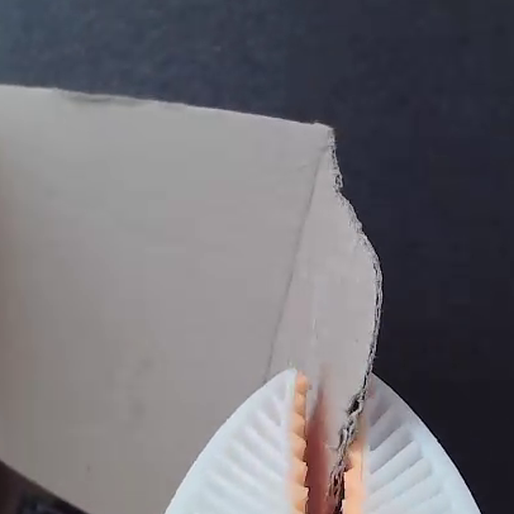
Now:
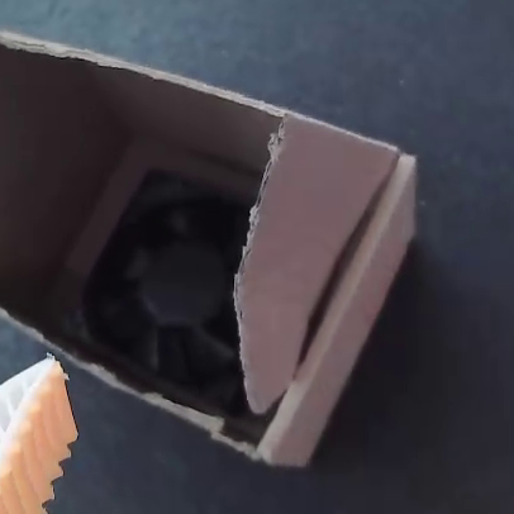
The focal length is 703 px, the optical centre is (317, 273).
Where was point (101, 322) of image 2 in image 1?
out of view
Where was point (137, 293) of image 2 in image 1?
out of view
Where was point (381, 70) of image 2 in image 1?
hidden
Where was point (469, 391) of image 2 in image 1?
out of view
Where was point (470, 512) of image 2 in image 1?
out of view
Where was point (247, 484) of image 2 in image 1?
out of view
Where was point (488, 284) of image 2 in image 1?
out of view
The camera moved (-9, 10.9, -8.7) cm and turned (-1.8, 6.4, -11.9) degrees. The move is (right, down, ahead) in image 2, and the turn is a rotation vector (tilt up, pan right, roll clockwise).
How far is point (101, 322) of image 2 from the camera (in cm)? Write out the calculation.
In image 1: out of view, so can't triangulate
Estimated depth ≈ 32.7 cm
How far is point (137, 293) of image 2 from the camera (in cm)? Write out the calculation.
In image 1: out of view, so can't triangulate
Estimated depth ≈ 32.4 cm
